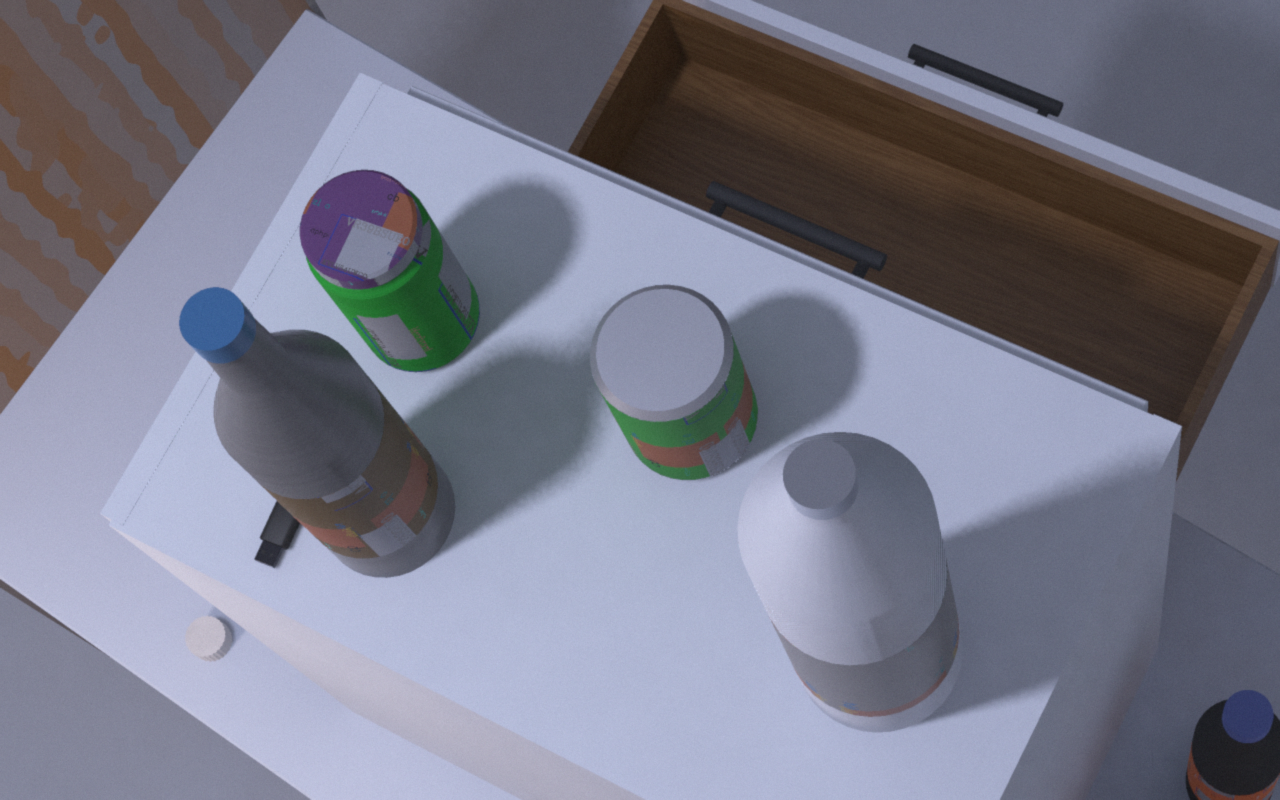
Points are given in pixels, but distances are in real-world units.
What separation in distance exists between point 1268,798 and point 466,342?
680 mm

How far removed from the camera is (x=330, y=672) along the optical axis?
5.313 ft

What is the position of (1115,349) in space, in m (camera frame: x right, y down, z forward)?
(0.327, -0.035, 1.736)

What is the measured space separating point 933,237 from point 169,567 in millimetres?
609

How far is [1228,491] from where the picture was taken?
271.2 centimetres

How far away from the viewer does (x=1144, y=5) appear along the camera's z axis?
2913 mm

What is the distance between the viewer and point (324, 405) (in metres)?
1.190

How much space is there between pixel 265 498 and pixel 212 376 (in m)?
0.082

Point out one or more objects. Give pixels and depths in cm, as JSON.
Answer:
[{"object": "bottle", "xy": [1235, 750], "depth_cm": 158.9}]

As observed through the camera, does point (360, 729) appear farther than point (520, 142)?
Yes

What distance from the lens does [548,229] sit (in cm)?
143.3

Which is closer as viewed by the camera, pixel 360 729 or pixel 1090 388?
pixel 1090 388

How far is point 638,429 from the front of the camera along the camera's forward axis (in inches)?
50.92

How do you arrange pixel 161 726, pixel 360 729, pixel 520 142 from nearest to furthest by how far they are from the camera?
pixel 520 142, pixel 360 729, pixel 161 726

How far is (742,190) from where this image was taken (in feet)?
5.975

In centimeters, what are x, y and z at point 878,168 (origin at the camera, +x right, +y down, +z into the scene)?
(17.1, -16.6, 180.9)

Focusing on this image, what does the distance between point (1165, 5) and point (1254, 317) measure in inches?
49.93

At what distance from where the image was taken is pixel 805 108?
183.4 centimetres
